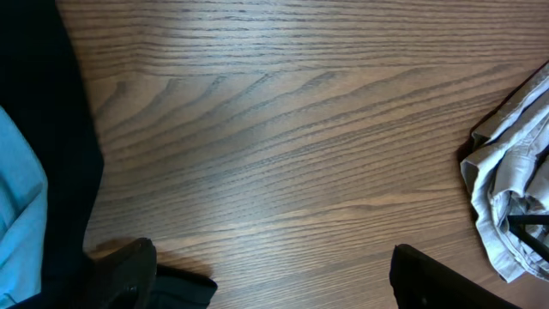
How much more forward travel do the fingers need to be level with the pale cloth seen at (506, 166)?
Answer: 7.1 in
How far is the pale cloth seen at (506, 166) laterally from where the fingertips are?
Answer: right by 9.4 in
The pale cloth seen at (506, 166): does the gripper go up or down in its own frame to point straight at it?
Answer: down
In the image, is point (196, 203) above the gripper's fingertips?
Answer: yes
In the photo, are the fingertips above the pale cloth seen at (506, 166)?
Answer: no
